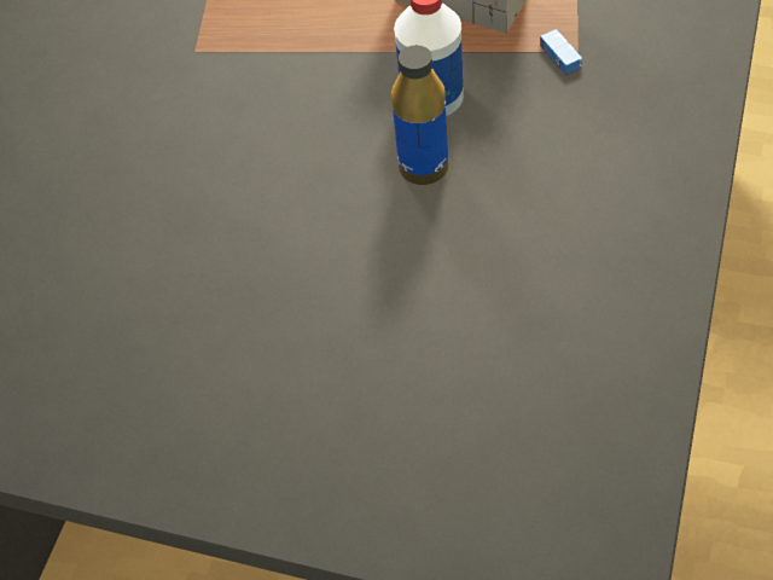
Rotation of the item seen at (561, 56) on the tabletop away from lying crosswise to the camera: 63 deg
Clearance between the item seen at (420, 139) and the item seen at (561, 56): 163 millimeters
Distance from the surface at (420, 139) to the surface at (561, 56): 216 millimeters
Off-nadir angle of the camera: 35 deg
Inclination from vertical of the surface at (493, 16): 0 deg
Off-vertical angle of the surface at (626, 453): 90 deg
